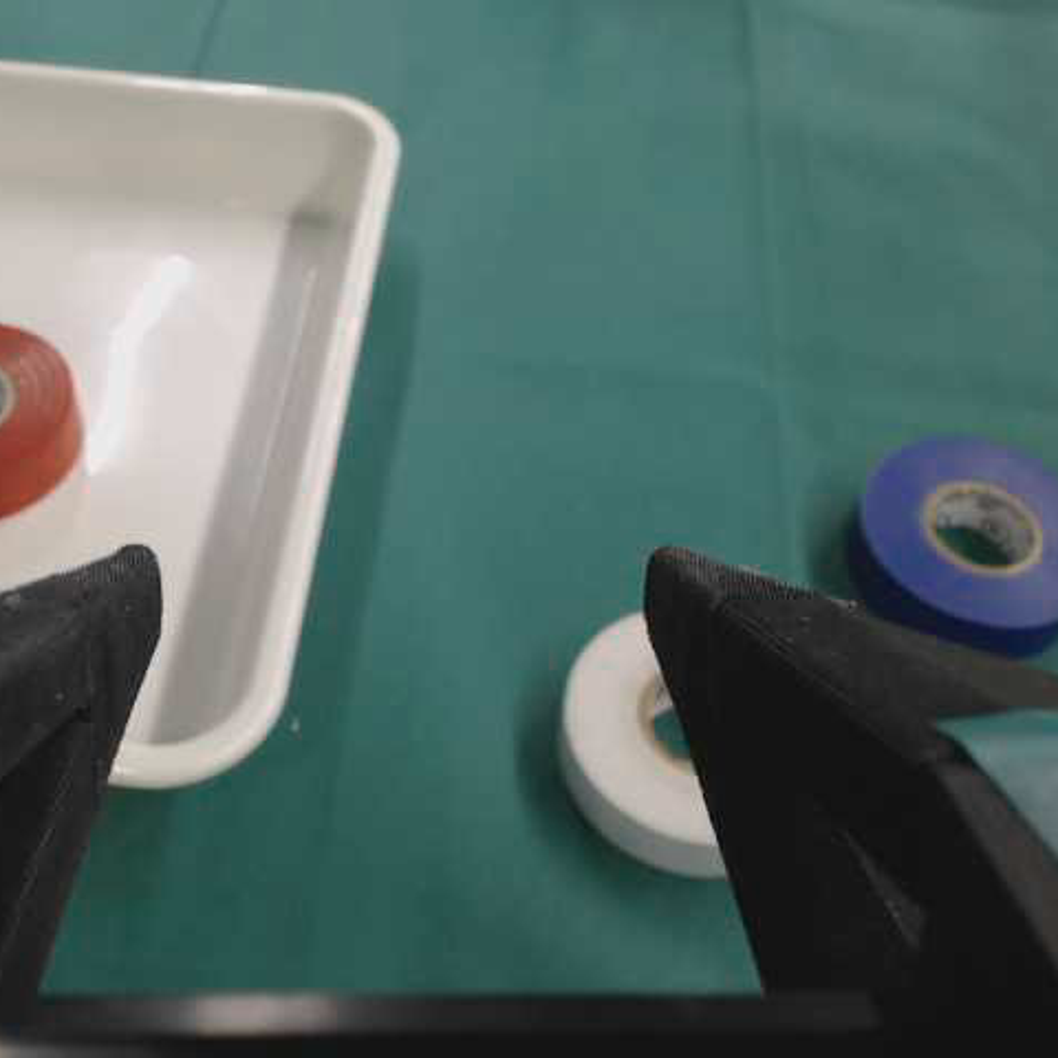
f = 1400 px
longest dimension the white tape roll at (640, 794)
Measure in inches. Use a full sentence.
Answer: The length of the white tape roll at (640, 794) is about 2.5 inches.
